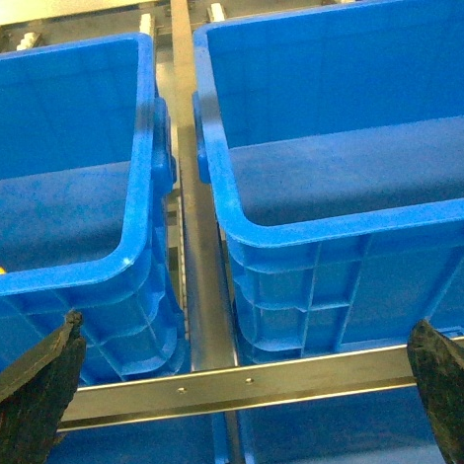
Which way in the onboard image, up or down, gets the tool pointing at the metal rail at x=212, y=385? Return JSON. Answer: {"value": "down"}
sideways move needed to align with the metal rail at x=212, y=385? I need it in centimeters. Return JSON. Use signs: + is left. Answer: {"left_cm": 0.7}
